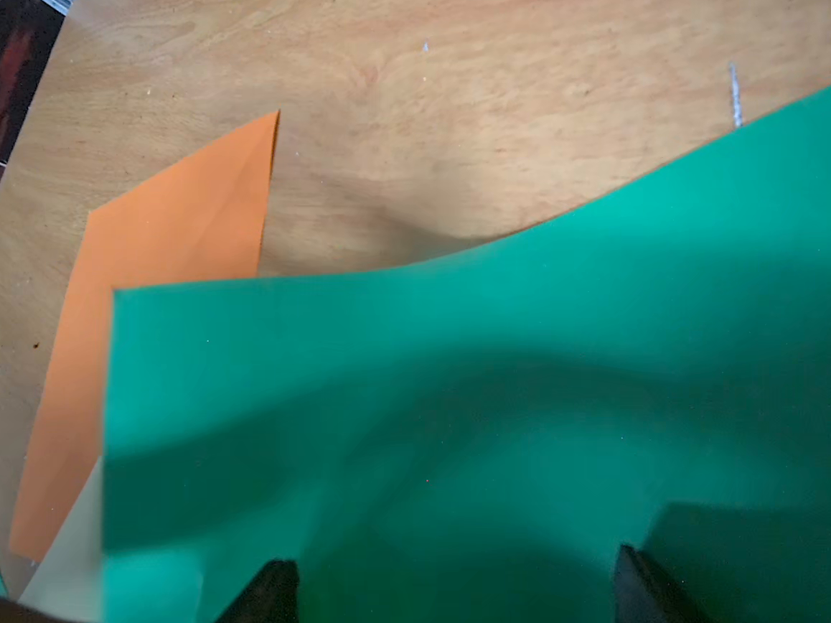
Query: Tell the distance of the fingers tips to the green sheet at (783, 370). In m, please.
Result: The green sheet at (783, 370) is 0.074m away.
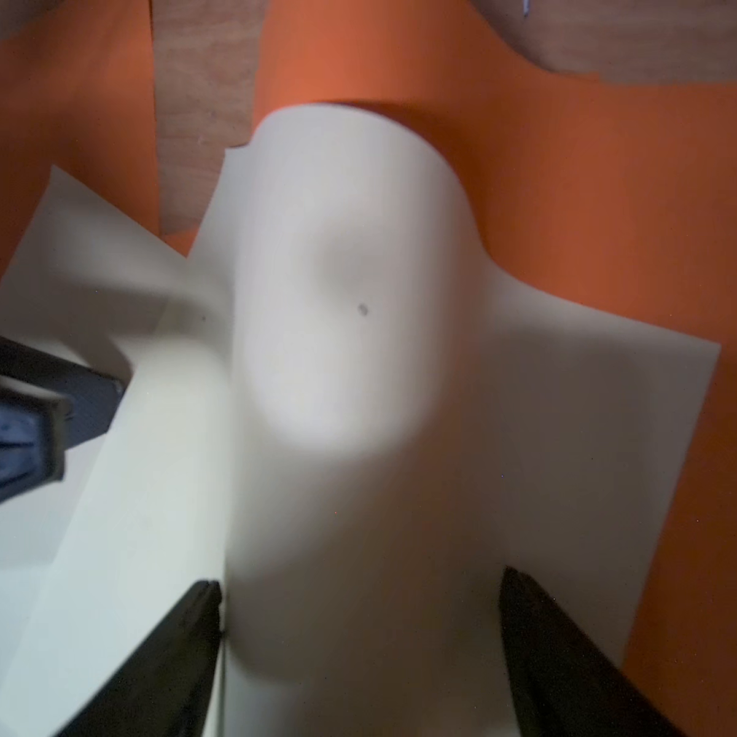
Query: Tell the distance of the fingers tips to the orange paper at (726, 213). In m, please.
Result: The orange paper at (726, 213) is 0.118m away.
